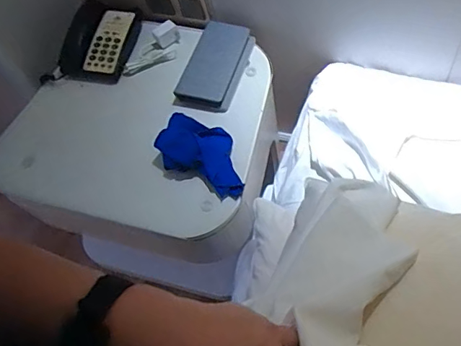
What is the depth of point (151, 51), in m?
1.094
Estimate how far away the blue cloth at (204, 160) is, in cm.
93.2
